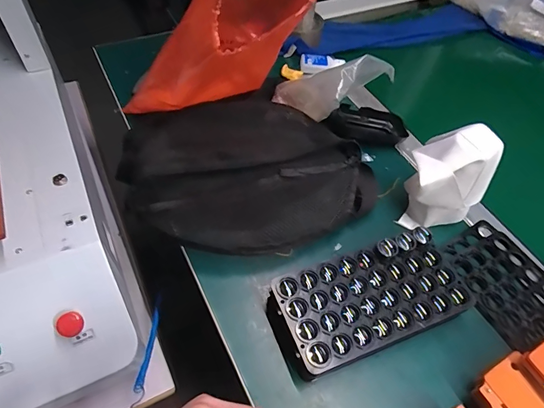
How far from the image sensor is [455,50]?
0.94 m

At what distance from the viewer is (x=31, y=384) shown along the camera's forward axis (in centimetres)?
44.9

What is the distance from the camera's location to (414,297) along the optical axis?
0.40 meters

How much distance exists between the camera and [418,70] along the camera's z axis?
43.67 inches

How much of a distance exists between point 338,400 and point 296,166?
10.62 inches

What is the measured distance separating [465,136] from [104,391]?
1.820 ft

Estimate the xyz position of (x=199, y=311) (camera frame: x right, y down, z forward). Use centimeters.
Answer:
(-13.0, 19.2, 67.7)

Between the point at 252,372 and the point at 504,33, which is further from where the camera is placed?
the point at 504,33

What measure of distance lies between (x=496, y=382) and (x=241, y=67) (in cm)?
47.0

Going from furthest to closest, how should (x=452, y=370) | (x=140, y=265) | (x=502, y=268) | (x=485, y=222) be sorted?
(x=140, y=265)
(x=485, y=222)
(x=502, y=268)
(x=452, y=370)

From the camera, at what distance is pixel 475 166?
421 millimetres

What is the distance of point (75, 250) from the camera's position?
17.87 inches

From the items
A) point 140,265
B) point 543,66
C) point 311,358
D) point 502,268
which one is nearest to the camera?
point 311,358

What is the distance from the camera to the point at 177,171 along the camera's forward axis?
47.6 cm

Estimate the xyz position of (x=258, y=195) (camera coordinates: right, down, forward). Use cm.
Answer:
(-1.7, -1.1, 48.0)

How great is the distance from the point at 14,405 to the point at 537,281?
0.64 m

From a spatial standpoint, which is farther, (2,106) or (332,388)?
(2,106)

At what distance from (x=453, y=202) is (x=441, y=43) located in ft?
2.30

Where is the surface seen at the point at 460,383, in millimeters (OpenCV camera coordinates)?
(192, 182, 390)

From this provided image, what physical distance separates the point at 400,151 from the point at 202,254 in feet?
1.10

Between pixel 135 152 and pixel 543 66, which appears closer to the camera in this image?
pixel 135 152

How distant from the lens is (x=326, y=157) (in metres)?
0.50

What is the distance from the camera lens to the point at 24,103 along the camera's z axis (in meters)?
0.67
